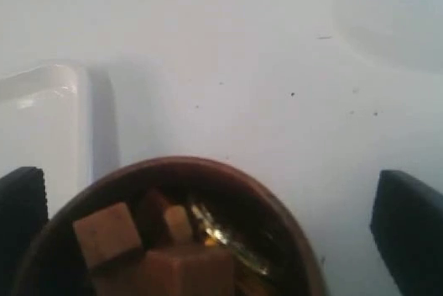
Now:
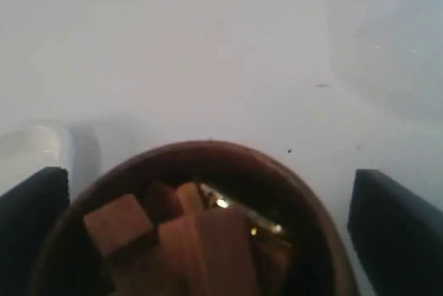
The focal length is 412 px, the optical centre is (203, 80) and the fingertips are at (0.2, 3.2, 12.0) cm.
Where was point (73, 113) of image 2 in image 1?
[88, 56]
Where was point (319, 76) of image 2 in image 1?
[321, 29]
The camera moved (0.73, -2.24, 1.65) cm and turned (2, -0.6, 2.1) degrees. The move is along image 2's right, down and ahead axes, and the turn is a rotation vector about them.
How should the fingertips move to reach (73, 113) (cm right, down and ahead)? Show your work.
Same point in image 1: (88, 56)
Lens distortion: small
With the camera's turn undone = (88, 56) rotated by (-2, 0.6, -2.1) degrees = (92, 75)
Shift in y = 75 − 113 = -38 px
Pixels from centre = 75 − 80 = -5 px
Depth = (focal length × move down − pixels from centre × move ahead) ÷ shift = (412 × (-2.24) − (-5) × 1.65) ÷ (-38) = (-922.88 − (-8.25)) ÷ (-38) = -914.63 ÷ (-38) = 24.1 cm
Right of the camera = (x − centre x) × depth ÷ focal length = (73 − 203) × 24.1 ÷ 412 = -7.6 cm
Down from the camera = (y − centre y) × depth ÷ focal length = (113 − 80) × 24.1 ÷ 412 = 1.9 cm
From the fingertips = (right, down, depth) − fingertips = (-7.6, 1.9, 24.1) − (0.2, 3.2, 12.0) = (-7.8, -1.3, 12.1) cm
Between the fingers? no
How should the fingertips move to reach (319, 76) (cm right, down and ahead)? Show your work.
Same point in image 1: (321, 29)
Lens distortion: small
With the camera's turn undone = (321, 29) rotated by (-2, 0.6, -2.1) degrees = (324, 39)
Shift in y = 39 − 76 = -37 px
Pixels from centre = 39 − 80 = -41 px
Depth = (focal length × move down − pixels from centre × move ahead) ÷ shift = (412 × (-2.24) − (-41) × 1.65) ÷ (-37) = (-922.88 − (-67.65)) ÷ (-37) = -855.23 ÷ (-37) = 23.1 cm
Right of the camera = (x − centre x) × depth ÷ focal length = (319 − 203) × 23.1 ÷ 412 = 6.5 cm
Down from the camera = (y − centre y) × depth ÷ focal length = (76 − 80) × 23.1 ÷ 412 = -0.2 cm
From the fingertips = (right, down, depth) − fingertips = (6.5, -0.2, 23.1) − (0.2, 3.2, 12.0) = (6.3, -3.4, 11.1) cm
Between the fingers? no
